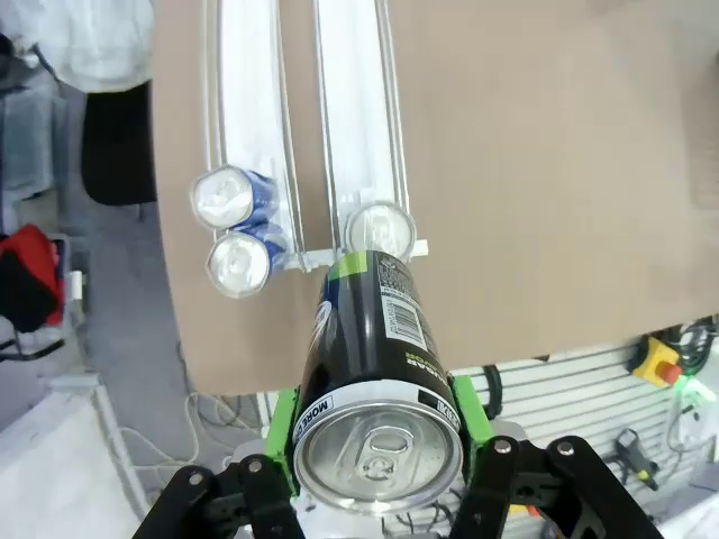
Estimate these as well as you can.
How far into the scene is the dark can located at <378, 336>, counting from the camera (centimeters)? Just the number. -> 13.6
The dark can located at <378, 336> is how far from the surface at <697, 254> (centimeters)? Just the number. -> 62.6
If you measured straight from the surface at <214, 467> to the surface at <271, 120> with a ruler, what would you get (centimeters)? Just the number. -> 151.0
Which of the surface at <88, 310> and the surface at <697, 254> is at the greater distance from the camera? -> surface at <88, 310>
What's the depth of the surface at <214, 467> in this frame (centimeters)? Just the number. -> 148.6
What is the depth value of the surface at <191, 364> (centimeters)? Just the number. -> 46.8
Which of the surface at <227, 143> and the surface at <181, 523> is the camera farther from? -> surface at <227, 143>
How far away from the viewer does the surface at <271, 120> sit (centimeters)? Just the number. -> 41.2
